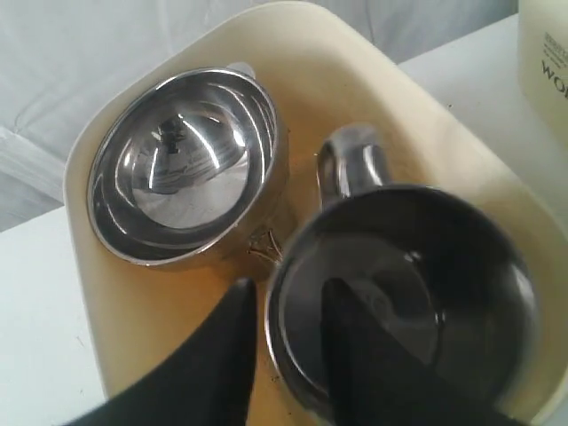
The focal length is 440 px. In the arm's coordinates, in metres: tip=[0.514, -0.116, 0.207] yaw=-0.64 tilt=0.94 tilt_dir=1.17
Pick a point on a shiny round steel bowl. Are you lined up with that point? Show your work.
Shiny round steel bowl: pixel (178, 169)
Where the gripper would land if lowered vertically: (380, 395)
Offset right in the image ≈ -0.090 m
Offset up in the image ≈ 0.110 m
Image right, in the arm's axes = (cos(yaw), sin(yaw)) = (cos(-0.64), sin(-0.64)) = (0.802, -0.597)
Image up, in the arm's axes = (-sin(yaw), cos(yaw)) = (0.597, 0.802)
Move = offset right * image right + offset up * image up = -0.090 * (0.802, -0.597) + 0.110 * (0.597, 0.802) = (-0.007, 0.142) m
Target = tip + move = (0.514, -0.116) + (-0.007, 0.142) = (0.507, 0.026) m
Distance to move = sqrt((-0.007)^2 + 0.142^2) = 0.142 m
Lined up (within 0.02 m)? 0.142 >= 0.02, so no
